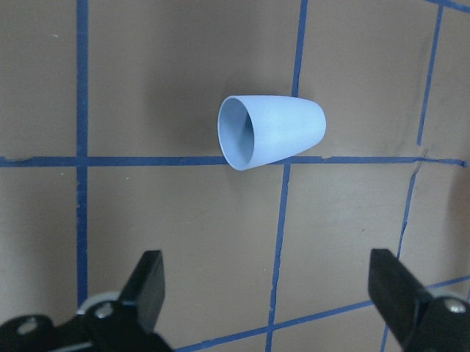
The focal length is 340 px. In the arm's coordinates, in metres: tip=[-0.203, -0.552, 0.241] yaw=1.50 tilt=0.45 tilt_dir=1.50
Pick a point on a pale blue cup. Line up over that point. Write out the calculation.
Pale blue cup: at (263, 130)
Spot straight below the gripper: (158, 169)
Offset right in the image ≈ 0.093 m
Offset up in the image ≈ 0.044 m
Image right, in the arm's axes = (cos(yaw), sin(yaw)) = (cos(1.50), sin(1.50)) = (0.071, 0.997)
Image up, in the arm's axes = (-sin(yaw), cos(yaw)) = (-0.997, 0.071)
Move = offset right × image right + offset up × image up = 0.093 × (0.071, 0.997) + 0.044 × (-0.997, 0.071) = (-0.037, 0.096) m
Goal = tip + move = (-0.203, -0.552) + (-0.037, 0.096) = (-0.240, -0.456) m
Distance to move = √((-0.037)² + 0.096²) = 0.103 m
Lined up before the move (within 0.02 m)? 0.103 ≥ 0.02, so no
